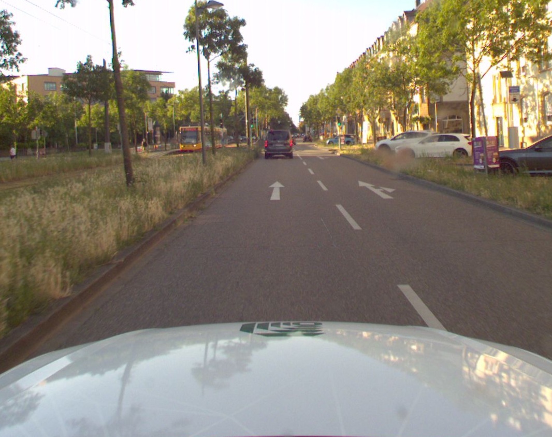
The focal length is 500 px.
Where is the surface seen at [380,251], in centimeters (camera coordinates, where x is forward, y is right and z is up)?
(664, 135, -39)

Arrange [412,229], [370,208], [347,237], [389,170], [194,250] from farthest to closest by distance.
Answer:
[389,170] → [370,208] → [412,229] → [347,237] → [194,250]

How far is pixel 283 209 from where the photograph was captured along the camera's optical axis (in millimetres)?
10334

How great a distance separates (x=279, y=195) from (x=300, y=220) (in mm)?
3808

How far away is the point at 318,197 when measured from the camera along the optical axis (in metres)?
12.3

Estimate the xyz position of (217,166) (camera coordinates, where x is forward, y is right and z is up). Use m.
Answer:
(17.28, -2.00, 1.78)

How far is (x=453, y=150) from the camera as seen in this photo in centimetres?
2570

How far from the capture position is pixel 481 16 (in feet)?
63.1

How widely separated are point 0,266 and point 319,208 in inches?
272

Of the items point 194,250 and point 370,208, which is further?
point 370,208

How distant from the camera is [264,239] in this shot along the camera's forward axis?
24.5 feet

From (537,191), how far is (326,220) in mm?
4084

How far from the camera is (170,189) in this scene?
9927 mm

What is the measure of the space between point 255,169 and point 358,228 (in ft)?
47.9

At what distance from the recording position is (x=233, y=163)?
20929mm

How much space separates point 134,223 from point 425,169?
1161 cm

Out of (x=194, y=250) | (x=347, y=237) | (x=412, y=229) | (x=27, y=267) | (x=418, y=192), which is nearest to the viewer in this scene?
(x=27, y=267)

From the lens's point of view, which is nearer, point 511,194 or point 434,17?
point 511,194

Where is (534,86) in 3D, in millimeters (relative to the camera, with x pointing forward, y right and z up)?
(33545, 17786, 8895)

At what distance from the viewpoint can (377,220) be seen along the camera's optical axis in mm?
8935

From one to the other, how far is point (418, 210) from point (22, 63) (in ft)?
69.8

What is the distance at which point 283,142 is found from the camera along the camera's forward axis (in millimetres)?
31658

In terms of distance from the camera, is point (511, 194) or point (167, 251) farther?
point (511, 194)
